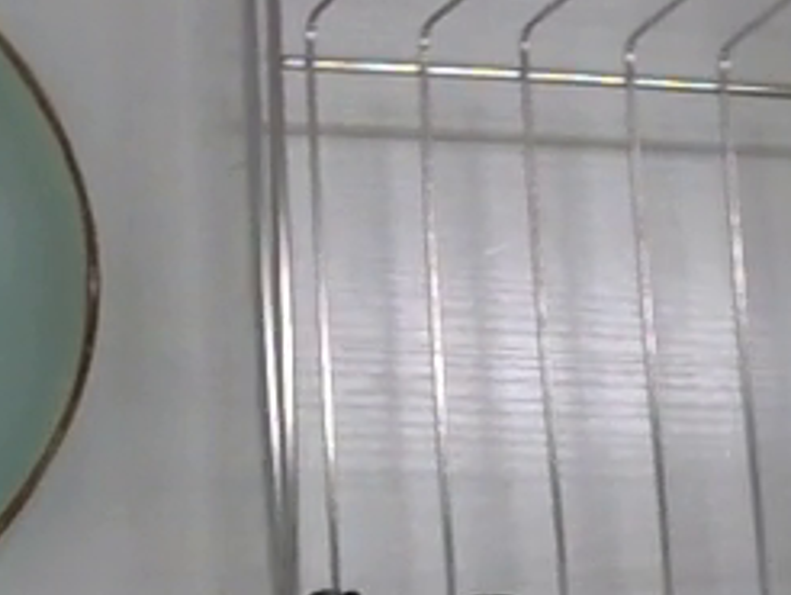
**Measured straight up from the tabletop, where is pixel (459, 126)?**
It's 0 millimetres up.

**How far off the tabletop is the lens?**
The camera is at 330 millimetres.

